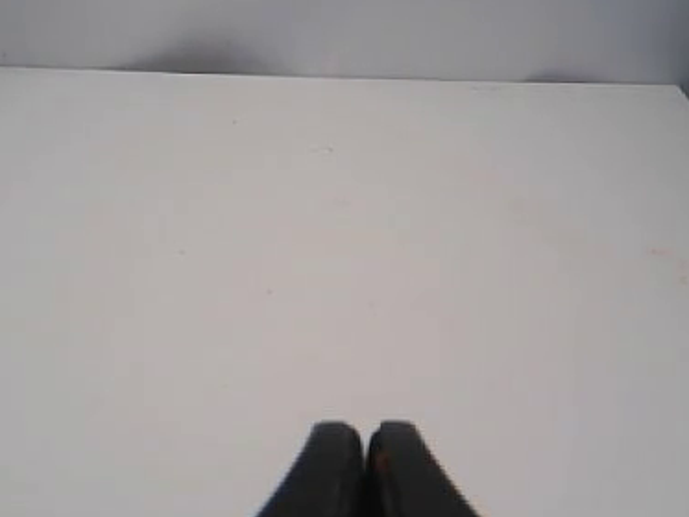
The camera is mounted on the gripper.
For this image, determine the depth of point (495, 139). Reply in plain English. -> Maybe 0.650 metres.
In terms of depth, which comes first from the camera: point (368, 484) or point (555, 377)? Reply in plain English. -> Point (368, 484) is closest.
So how far away from us is point (279, 418) in this picture? Reply in plain English. -> Its depth is about 0.394 metres.
Distance, point (279, 418) to point (368, 484)? Reply in plain English. -> About 0.299 metres.
